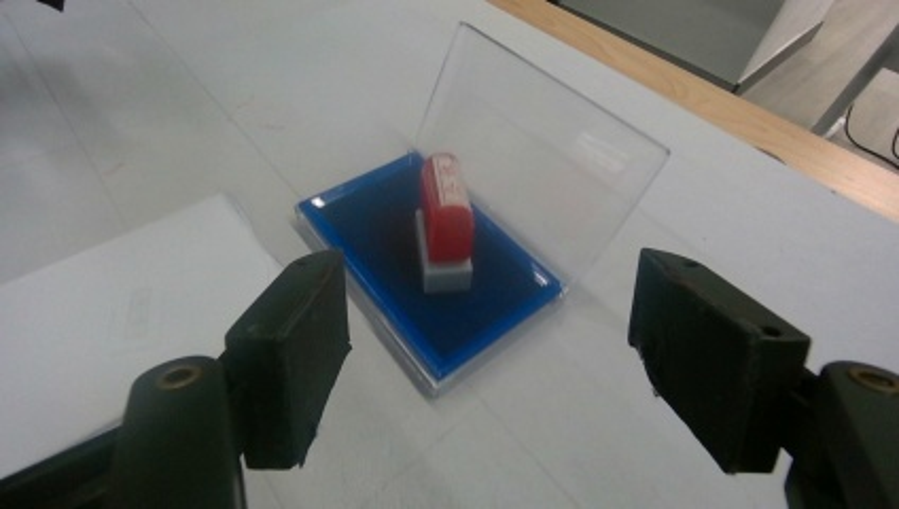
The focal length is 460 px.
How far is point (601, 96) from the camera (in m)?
0.383
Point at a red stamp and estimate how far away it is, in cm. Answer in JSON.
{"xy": [446, 217], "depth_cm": 19.9}
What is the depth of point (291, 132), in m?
0.329
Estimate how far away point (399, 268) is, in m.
0.240
